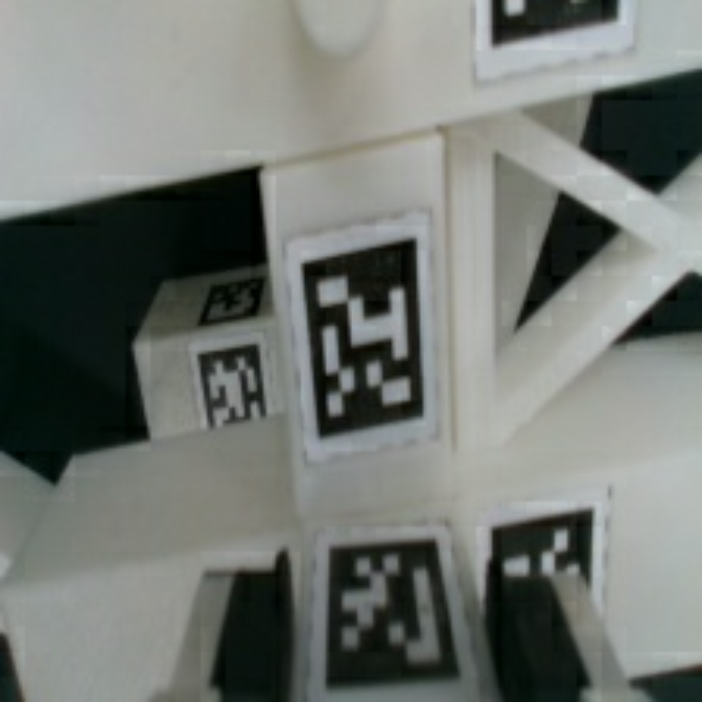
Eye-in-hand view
Operator: At what distance from the camera does the point at x=644, y=349 appear? (Unit: inches)
Robot: Relative to the camera, the point at x=644, y=349 sits at a depth of 4.7 inches.
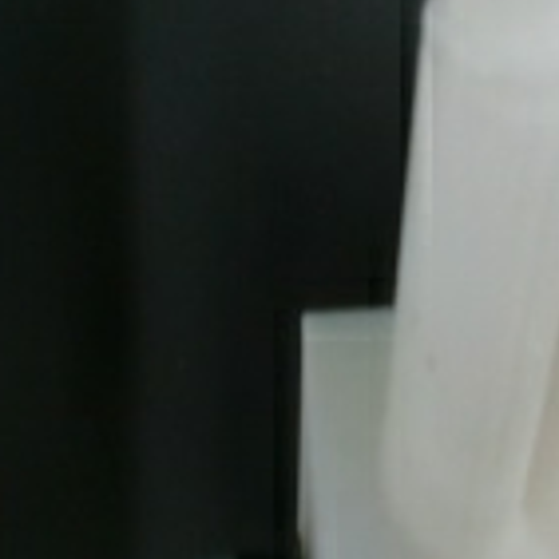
Operator: At what distance from the camera does the point at x=354, y=69 appear? (Unit: inches)
Robot: Relative to the camera, the point at x=354, y=69 sits at a depth of 4.8 inches.
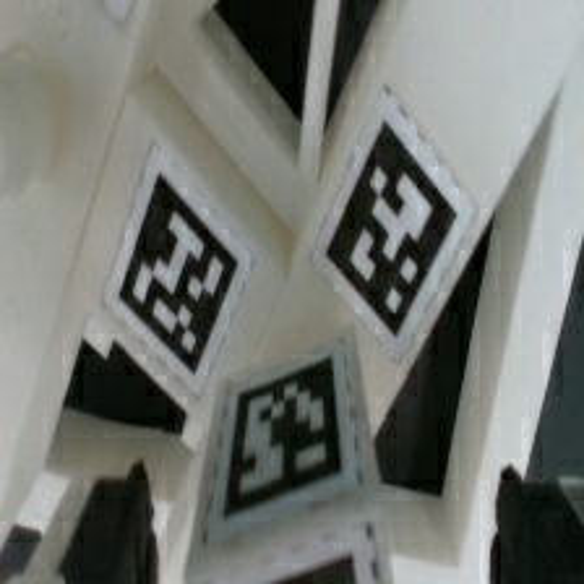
Operator: At what distance from the camera does the point at x=475, y=413 appear? (Unit: inches)
Robot: Relative to the camera, the point at x=475, y=413 sits at a depth of 7.6 inches.
